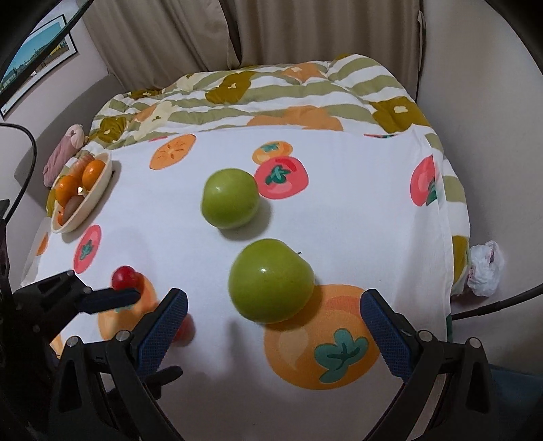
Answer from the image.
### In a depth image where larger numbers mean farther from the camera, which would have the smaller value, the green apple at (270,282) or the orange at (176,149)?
The green apple.

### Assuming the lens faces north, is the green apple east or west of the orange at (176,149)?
East.

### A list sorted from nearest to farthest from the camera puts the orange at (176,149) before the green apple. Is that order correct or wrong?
Wrong.

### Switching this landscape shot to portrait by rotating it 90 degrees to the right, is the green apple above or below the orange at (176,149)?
Below.

